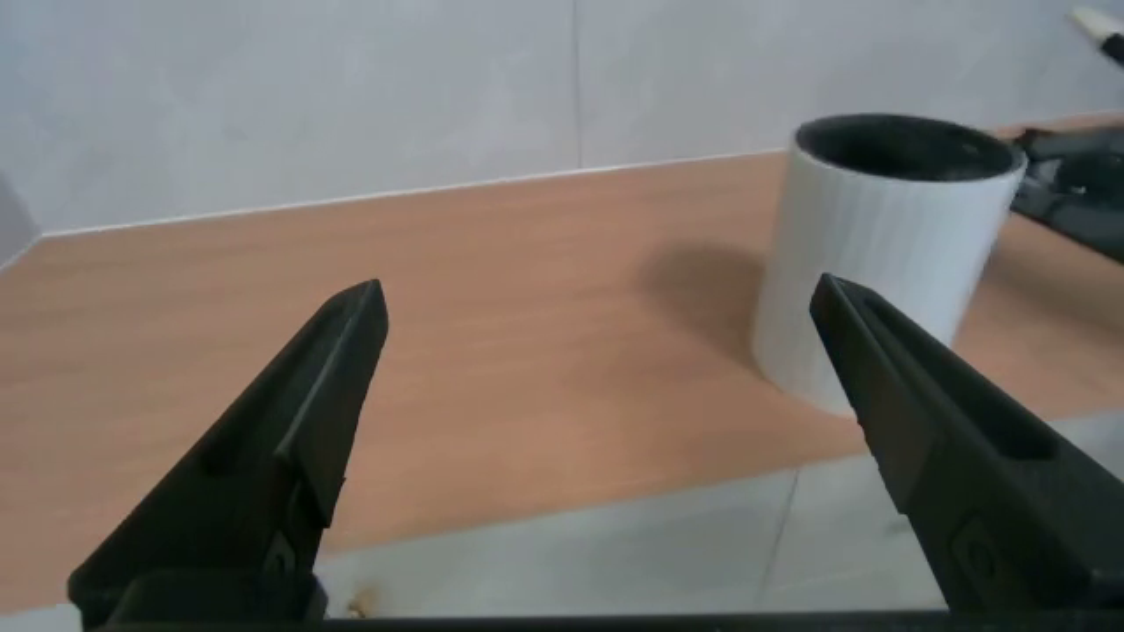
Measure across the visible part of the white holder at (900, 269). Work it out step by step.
Physical size ≈ 14.5 cm
Edge pixels: (776, 220), (970, 297)
Apparent size = √((970 − 776)² + (297 − 220)²) = 209 px
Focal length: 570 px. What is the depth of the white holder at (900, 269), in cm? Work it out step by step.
Distance = focal length × physical size ÷ apparent size = 570 × 14.5 ÷ 209 = 39.5 cm
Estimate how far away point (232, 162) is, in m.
0.781
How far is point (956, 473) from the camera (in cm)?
8.2
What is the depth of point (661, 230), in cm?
73.3
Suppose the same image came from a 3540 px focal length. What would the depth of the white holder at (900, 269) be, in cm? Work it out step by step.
Distance = focal length × physical size ÷ apparent size = 3540 × 14.5 ÷ 209 = 245.6 cm
